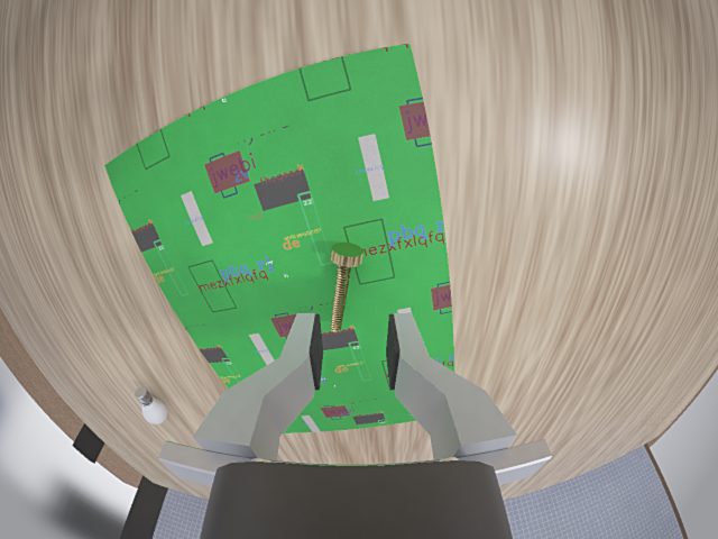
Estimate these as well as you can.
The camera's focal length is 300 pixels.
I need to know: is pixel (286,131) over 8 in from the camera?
Nope
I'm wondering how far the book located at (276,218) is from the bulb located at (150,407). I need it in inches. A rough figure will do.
8
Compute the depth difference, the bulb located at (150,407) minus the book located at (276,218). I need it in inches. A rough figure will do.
3
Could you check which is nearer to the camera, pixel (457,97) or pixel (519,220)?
pixel (457,97)
